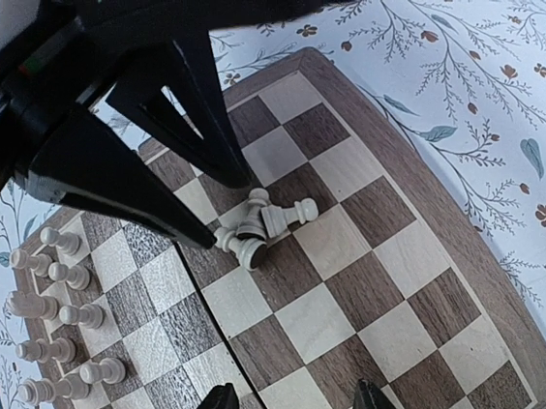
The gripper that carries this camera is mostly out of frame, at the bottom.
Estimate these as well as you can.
For the fingers to point straight at the pawn near (278,218), how much horizontal and vertical travel is needed?
A: left 0.6 centimeters, down 2.2 centimeters
B: left 0.6 centimeters, up 2.2 centimeters
B
